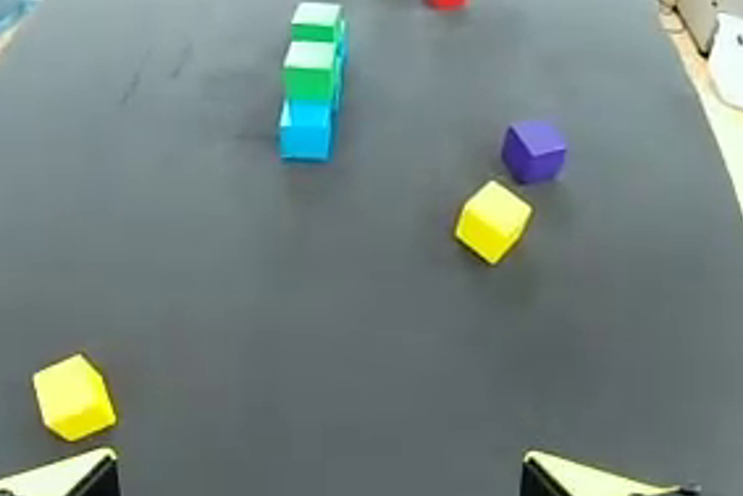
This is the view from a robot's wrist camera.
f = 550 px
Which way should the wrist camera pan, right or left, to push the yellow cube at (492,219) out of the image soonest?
left
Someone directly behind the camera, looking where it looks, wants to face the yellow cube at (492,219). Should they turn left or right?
right
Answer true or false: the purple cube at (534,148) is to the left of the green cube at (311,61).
false
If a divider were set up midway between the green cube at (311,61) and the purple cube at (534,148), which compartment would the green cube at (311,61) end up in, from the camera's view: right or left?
left
